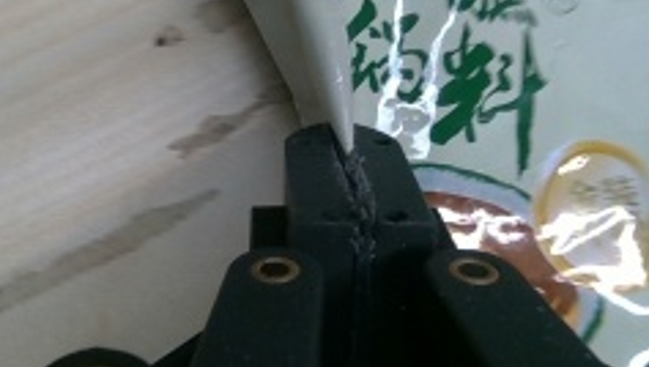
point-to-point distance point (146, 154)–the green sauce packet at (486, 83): 76mm
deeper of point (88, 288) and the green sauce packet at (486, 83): The green sauce packet at (486, 83)
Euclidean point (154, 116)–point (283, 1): 37mm
